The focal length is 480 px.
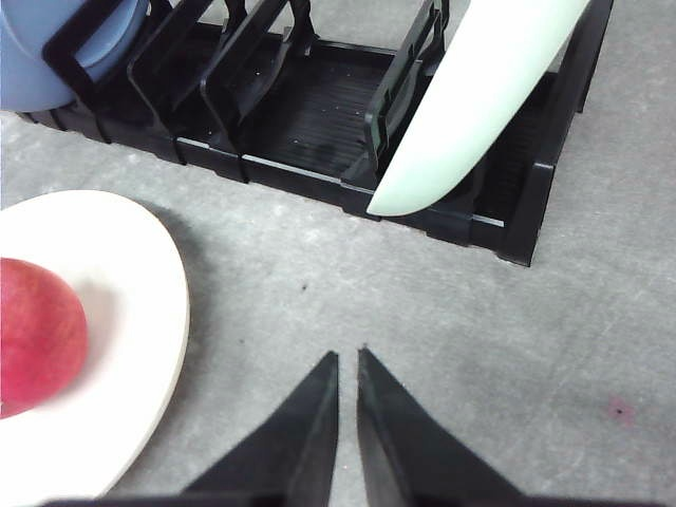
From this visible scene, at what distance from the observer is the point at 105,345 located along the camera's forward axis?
27.1 centimetres

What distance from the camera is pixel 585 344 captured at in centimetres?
21.7

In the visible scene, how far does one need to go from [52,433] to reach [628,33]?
1.327 ft

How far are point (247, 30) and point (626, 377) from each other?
250 mm

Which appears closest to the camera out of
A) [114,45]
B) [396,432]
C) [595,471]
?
[396,432]

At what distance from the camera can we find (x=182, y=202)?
30.9cm

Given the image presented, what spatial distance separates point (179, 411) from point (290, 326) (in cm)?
7.0

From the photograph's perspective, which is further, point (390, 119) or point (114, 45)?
point (114, 45)

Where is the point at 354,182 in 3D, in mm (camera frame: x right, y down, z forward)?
(4, -38, 258)

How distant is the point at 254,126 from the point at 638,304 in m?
0.231

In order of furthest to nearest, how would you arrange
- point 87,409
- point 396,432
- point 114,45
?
point 114,45 → point 87,409 → point 396,432

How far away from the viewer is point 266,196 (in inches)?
11.66

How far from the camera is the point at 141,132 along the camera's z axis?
0.318 meters

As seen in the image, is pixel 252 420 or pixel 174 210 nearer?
pixel 252 420

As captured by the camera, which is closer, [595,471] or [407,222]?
[595,471]

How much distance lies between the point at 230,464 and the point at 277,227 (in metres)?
0.216

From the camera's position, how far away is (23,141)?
373mm

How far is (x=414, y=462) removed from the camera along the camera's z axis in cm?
7.5

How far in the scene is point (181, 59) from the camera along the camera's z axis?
0.340 m

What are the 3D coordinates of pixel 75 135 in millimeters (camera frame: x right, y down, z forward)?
(-205, -88, 362)

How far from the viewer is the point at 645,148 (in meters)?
0.257

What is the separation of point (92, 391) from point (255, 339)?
9.2cm

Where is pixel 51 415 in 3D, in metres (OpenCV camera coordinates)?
(-0.158, 0.087, 0.256)
